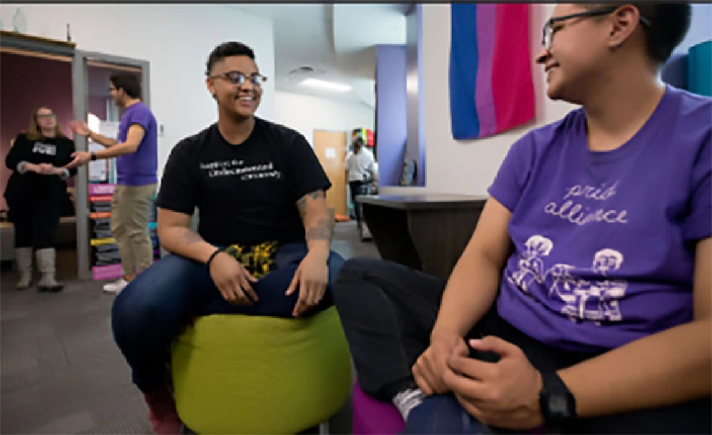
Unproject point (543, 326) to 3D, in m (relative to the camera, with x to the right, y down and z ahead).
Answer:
(0.29, 0.17, 0.63)

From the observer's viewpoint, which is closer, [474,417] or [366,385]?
[474,417]

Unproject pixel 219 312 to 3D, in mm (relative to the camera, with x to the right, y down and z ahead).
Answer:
(-357, 250, 1053)

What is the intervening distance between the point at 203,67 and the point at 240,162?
3588 mm

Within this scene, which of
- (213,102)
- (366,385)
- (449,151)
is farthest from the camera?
(213,102)

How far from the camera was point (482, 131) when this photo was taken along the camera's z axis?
1949 mm

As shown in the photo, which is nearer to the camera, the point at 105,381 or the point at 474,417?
the point at 474,417

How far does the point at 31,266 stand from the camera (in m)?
3.00

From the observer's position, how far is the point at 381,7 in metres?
4.10

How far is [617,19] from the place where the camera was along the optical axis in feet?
2.17

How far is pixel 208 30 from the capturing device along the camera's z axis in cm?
429

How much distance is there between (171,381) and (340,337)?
52 centimetres

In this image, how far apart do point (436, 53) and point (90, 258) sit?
10.2ft

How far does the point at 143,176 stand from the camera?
260 centimetres

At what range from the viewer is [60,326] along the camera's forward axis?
7.02ft

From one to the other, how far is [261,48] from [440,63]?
3.00 metres

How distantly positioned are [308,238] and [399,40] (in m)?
4.55

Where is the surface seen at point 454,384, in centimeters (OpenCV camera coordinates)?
(13, 22, 54)

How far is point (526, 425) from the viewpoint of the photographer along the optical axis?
0.49 m

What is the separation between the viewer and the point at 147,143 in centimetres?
259

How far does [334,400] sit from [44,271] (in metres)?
2.77

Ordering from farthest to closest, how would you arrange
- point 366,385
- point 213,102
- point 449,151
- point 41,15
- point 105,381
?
point 213,102 > point 41,15 > point 449,151 > point 105,381 > point 366,385

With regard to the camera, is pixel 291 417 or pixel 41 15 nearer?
pixel 291 417
